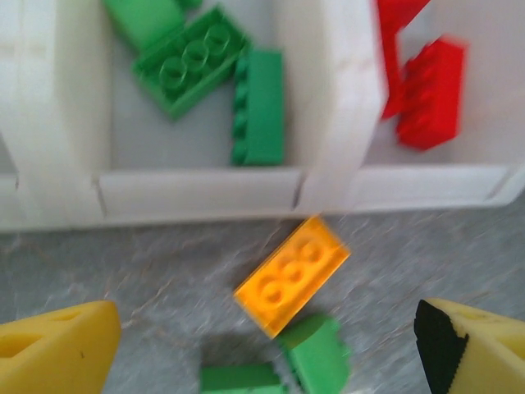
move to the green brick at pixel (192,61) in tool frame: left 1.6 inches; up 2.5 inches; forward 4.8 inches
move to the red lego at pixel (429,122) in tool frame: right 3.9 inches; up 1.1 inches; forward 4.9 inches
move to the green lego at pixel (259,92) in tool frame: left 0.1 inches; up 1.9 inches; forward 4.3 inches
range to the orange lego at pixel (276,291): 6.9 inches
gripper lateral delta to the orange lego at pixel (276,291): right 0.3 inches
